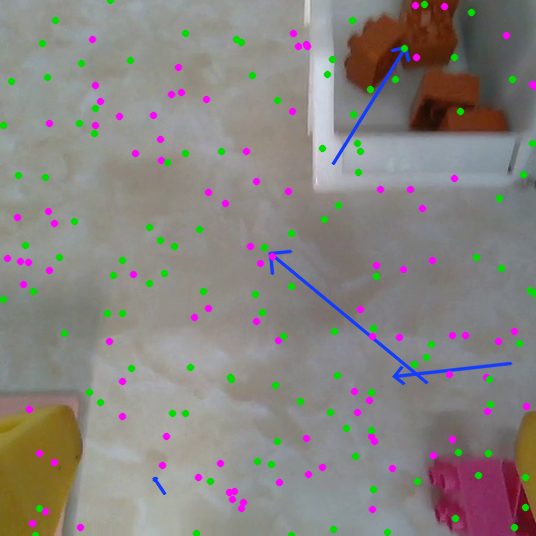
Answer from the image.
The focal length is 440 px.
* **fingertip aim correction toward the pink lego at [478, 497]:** right by 77 millimetres and down by 94 millimetres
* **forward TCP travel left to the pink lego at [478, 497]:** 55 millimetres
